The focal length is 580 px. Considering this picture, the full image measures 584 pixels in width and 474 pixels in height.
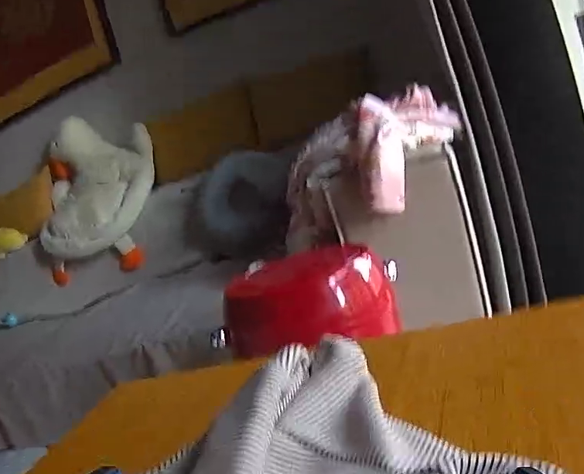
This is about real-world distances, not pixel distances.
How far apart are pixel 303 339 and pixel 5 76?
2.02 m

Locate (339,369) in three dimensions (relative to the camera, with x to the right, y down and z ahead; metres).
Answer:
(0.031, 0.087, 0.375)

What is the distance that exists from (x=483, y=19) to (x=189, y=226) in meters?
1.06

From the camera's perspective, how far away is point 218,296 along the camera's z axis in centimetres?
132.2

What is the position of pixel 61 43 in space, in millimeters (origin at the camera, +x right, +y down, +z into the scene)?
(-898, -790, 2062)

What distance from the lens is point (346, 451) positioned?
1.033 ft

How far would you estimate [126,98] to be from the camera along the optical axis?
2035mm

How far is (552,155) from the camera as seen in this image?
1384 mm

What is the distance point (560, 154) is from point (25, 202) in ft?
6.30

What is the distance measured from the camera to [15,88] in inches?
84.78

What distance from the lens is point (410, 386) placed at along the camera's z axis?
43.9 centimetres

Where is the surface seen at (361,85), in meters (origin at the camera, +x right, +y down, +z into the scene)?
(0.216, -0.489, 1.792)

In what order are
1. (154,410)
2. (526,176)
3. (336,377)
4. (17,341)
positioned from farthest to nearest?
(17,341)
(526,176)
(154,410)
(336,377)

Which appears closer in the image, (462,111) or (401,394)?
(401,394)

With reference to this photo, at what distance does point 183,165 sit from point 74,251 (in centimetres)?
47.3

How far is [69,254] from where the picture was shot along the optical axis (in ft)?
6.20

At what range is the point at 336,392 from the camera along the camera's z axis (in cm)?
35.9

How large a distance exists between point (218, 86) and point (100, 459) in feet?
5.35

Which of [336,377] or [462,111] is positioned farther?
[462,111]

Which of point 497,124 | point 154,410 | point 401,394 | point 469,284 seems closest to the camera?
point 401,394

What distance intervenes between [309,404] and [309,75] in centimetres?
160.6

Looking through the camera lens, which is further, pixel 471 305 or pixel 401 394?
pixel 471 305

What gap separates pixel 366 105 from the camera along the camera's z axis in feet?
3.49
